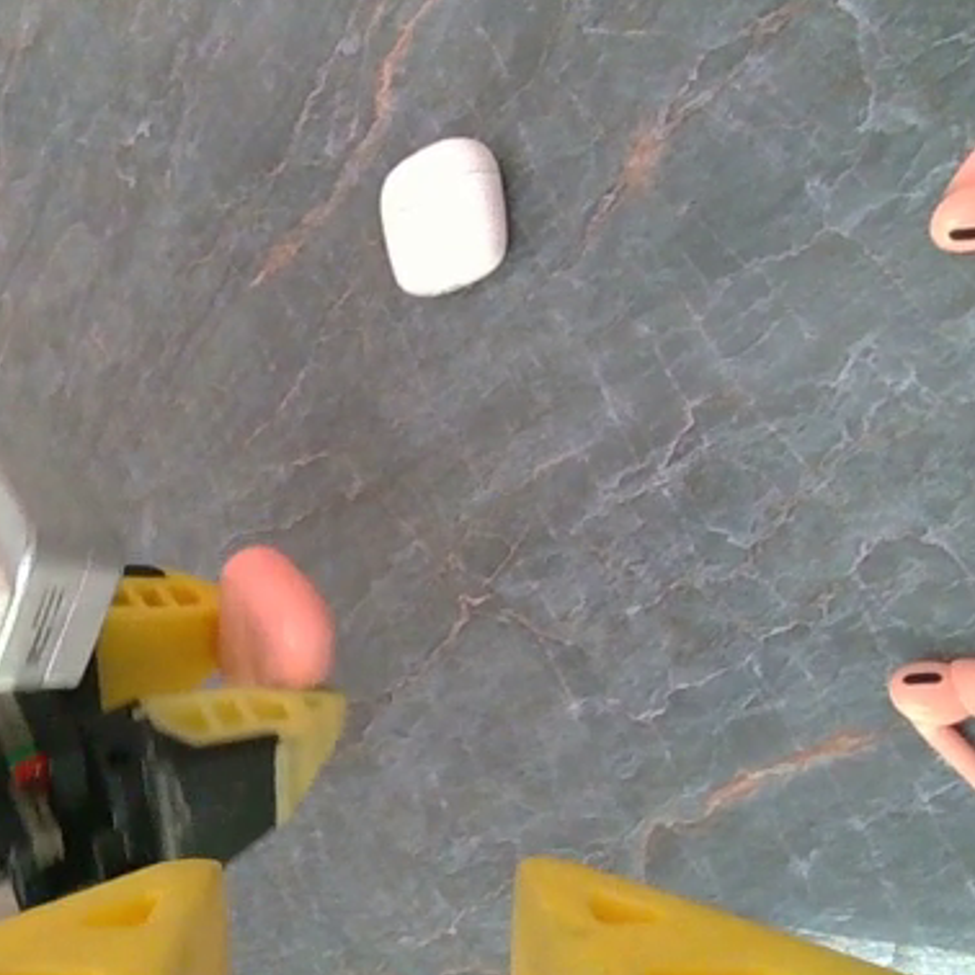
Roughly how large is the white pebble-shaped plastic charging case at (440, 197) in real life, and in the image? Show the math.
Actual span ≈ 4.7 cm
Edges: (430, 144), (459, 291)
Span in pixels = √((459 − 430)² + (291 − 144)²) = 150 px
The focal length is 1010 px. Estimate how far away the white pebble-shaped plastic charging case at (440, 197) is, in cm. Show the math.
Depth = focal length × actual span ÷ span in pixels = 1010 × 4.7 ÷ 150 = 31.6 cm
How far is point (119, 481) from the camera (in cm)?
51.7
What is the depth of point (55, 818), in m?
0.239
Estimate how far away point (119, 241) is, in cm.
49.9
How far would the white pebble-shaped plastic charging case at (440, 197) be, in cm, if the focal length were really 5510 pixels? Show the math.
Depth = focal length × actual span ÷ span in pixels = 5510 × 4.7 ÷ 150 = 172.6 cm
